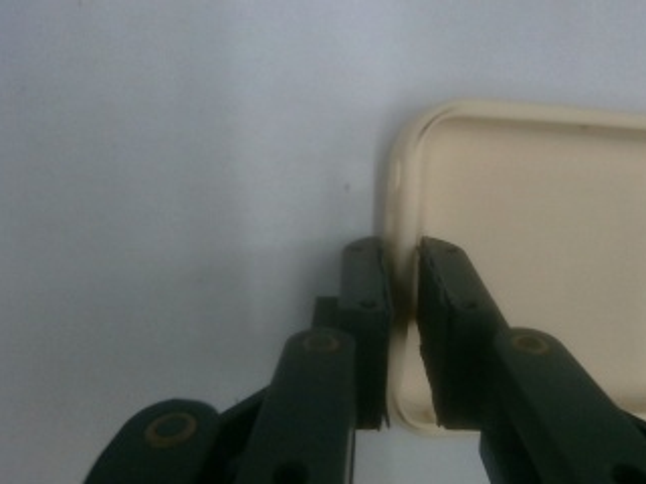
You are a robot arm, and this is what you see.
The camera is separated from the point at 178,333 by 10.6cm.
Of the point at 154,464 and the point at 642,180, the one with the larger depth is the point at 642,180.
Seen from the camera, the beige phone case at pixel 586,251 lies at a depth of 9.7cm.
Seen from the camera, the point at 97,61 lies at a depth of 9.5cm.
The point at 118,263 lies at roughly 10.2cm from the camera.
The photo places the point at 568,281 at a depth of 9.7cm.
